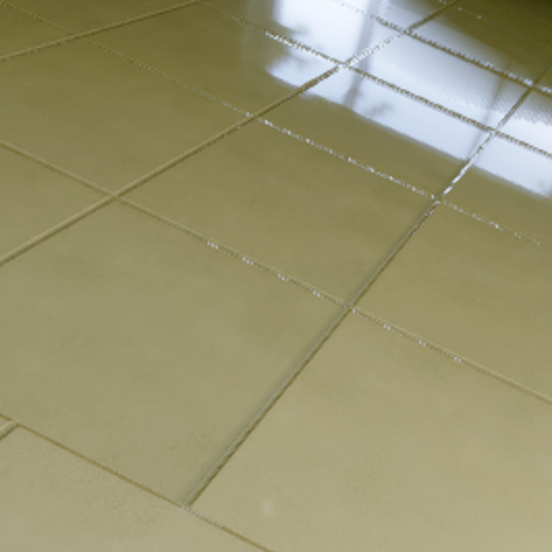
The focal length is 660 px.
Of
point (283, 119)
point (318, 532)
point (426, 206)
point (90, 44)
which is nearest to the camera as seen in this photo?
point (318, 532)

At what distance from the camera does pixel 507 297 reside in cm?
130

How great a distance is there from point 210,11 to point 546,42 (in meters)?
1.39

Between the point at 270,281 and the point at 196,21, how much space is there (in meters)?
1.17

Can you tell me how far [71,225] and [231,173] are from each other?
365 millimetres

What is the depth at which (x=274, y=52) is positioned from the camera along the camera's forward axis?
207 cm

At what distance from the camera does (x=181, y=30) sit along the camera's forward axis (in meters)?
2.07

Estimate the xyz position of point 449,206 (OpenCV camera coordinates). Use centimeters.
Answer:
(41, -16, 155)

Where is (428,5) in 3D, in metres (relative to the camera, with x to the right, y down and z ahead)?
(0.63, -1.07, 2.76)

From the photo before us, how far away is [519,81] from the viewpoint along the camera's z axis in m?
2.29

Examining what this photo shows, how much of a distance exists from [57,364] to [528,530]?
718mm

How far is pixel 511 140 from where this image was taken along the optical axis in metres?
1.91

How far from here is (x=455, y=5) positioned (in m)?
2.84

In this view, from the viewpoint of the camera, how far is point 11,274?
1172 mm

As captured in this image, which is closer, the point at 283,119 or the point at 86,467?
the point at 86,467

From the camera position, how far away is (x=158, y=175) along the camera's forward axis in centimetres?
146

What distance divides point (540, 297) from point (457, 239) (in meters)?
0.23

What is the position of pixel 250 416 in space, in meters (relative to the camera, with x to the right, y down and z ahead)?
(-0.03, 0.21, 0.99)

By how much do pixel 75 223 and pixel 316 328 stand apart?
1.53 feet

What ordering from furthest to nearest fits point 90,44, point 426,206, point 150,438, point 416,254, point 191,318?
point 90,44, point 426,206, point 416,254, point 191,318, point 150,438

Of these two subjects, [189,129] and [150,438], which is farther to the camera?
[189,129]

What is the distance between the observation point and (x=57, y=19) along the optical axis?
1.97 metres

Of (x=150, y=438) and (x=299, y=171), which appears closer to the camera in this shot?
(x=150, y=438)
